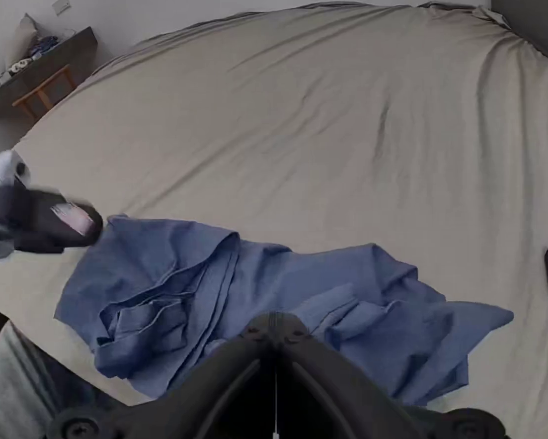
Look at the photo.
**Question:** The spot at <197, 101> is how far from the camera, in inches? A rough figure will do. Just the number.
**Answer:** 23

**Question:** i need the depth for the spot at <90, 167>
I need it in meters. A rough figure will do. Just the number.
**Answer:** 0.51

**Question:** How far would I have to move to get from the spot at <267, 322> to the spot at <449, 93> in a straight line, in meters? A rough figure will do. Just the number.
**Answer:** 0.54

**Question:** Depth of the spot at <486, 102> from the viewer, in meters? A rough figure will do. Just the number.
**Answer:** 0.39

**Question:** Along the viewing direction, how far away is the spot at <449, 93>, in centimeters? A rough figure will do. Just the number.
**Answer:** 43

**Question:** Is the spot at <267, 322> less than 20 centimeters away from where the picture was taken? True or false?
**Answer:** True.

